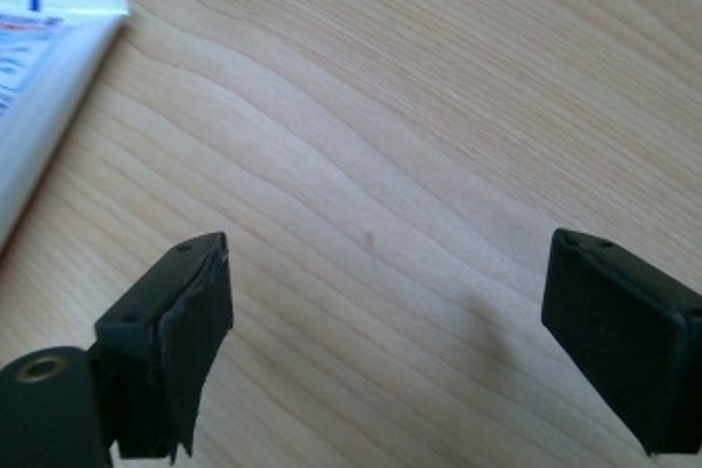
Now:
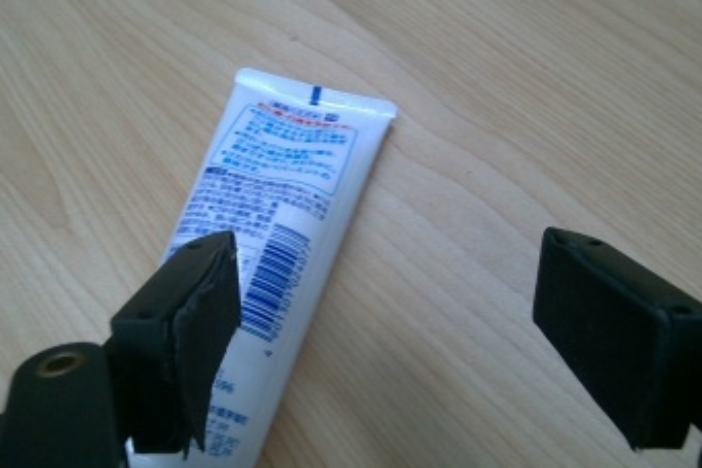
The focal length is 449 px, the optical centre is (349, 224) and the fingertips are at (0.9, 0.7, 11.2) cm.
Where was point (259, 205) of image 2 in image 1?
out of view
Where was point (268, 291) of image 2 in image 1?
out of view
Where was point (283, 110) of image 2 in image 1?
out of view
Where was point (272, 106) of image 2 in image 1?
out of view
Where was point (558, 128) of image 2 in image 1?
[321, 9]
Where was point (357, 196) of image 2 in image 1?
[72, 97]
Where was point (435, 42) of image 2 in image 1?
out of view
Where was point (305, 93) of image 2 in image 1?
out of view
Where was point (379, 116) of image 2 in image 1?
[106, 13]
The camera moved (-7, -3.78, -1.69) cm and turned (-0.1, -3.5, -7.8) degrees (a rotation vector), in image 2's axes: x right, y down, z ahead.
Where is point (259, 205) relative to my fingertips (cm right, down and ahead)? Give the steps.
In image 1: out of view, so can't triangulate
Depth ≈ 13.1 cm
Right of the camera = (x - centre x) · depth / focal length = (259 - 349) · 13.1 / 449 = -2.6 cm
Down from the camera = (y - centre y) · depth / focal length = (205 - 224) · 13.1 / 449 = -0.6 cm
From the fingertips = (right, down, depth) - fingertips = (-2.6, -0.6, 13.1) - (0.9, 0.7, 11.2) = (-3.5, -1.3, 1.9) cm
Between the fingers? no
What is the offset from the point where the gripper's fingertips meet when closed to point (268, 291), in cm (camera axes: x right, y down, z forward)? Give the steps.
In image 1: out of view, so can't triangulate
Depth ≈ 12.3 cm
Right of the camera = (x - centre x) · depth / focal length = (268 - 349) · 12.3 / 449 = -2.2 cm
Down from the camera = (y - centre y) · depth / focal length = (291 - 224) · 12.3 / 449 = 1.8 cm
From the fingertips = (right, down, depth) - fingertips = (-2.2, 1.8, 12.3) - (0.9, 0.7, 11.2) = (-3.1, 1.1, 1.1) cm
Between the fingers? maybe
